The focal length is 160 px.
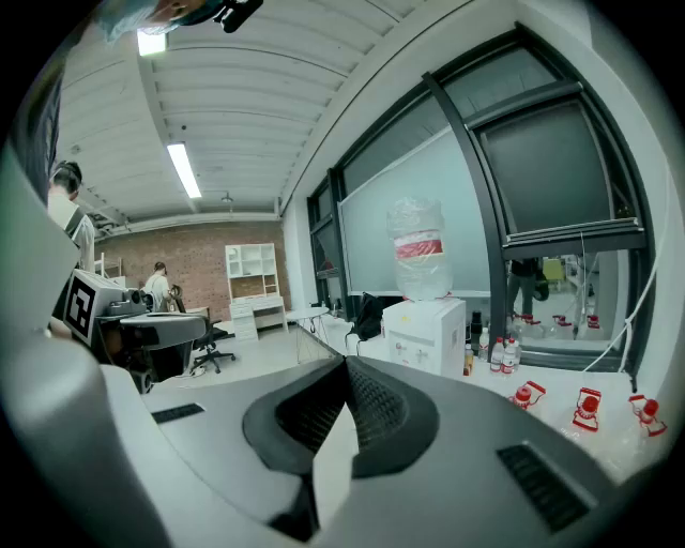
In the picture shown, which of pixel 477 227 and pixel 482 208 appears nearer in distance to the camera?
pixel 482 208

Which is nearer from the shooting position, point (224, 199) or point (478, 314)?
point (478, 314)

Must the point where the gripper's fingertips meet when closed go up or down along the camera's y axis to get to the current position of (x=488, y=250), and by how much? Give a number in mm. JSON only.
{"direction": "up", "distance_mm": 212}

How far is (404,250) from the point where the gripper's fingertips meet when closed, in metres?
0.695

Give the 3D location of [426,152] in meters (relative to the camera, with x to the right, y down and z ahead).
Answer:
(0.717, -1.116, 1.151)

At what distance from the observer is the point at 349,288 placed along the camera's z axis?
2.388 m

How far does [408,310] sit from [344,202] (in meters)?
2.087

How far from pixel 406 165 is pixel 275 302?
11.142 ft

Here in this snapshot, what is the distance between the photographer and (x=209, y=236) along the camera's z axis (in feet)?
10.241

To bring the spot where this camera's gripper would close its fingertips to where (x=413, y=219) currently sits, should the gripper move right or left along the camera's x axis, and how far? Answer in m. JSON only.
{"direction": "right", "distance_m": 0.300}

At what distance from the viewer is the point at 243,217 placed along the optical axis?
3387 mm

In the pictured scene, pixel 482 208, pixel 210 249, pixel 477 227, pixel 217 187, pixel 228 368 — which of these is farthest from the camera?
pixel 210 249

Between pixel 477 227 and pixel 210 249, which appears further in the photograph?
pixel 210 249

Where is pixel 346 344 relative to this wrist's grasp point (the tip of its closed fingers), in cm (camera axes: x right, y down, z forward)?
(0.0, 75.9, 172.9)

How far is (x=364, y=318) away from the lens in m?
1.774

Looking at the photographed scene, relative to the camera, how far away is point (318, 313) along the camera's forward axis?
1831 millimetres

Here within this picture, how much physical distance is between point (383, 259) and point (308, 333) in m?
2.183

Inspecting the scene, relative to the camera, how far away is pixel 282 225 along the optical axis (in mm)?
4002

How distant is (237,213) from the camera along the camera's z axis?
329.8cm

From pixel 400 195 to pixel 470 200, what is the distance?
0.695 m

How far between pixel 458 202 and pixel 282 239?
12.880 ft

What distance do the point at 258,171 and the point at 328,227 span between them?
1737 mm

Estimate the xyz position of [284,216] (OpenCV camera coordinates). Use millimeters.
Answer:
(-1645, -1566, 3927)

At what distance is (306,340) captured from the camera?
2.794m

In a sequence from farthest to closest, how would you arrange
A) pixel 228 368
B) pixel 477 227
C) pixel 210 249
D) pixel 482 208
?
1. pixel 210 249
2. pixel 228 368
3. pixel 477 227
4. pixel 482 208

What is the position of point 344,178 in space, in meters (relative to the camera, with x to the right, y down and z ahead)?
(-0.044, -1.598, 2.381)

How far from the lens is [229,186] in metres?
2.614
